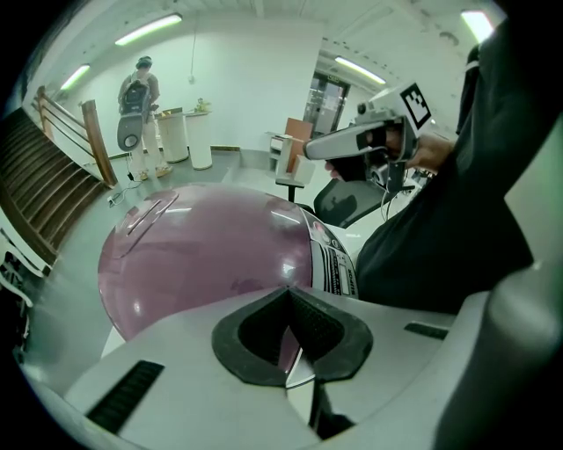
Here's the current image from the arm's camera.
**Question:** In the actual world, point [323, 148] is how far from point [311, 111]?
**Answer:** 505.6 centimeters

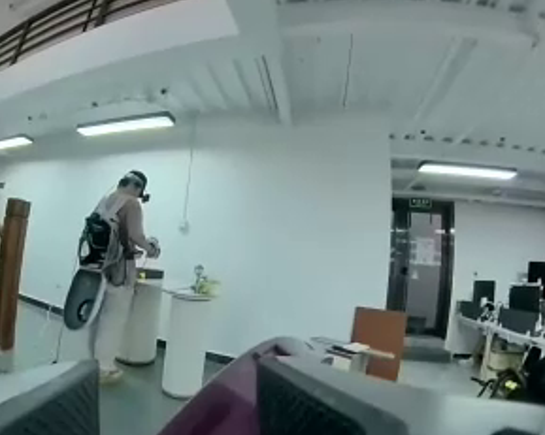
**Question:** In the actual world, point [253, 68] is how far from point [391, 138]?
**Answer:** 192.1 centimeters

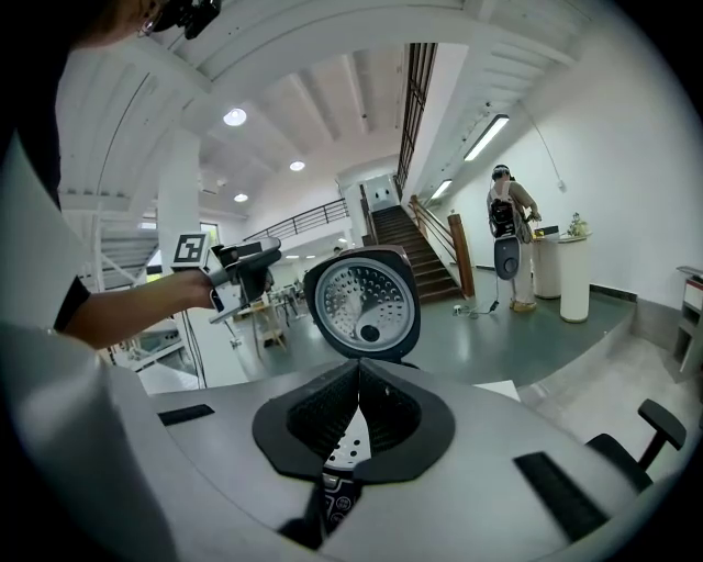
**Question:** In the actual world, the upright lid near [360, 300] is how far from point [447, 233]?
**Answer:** 271.2 centimeters

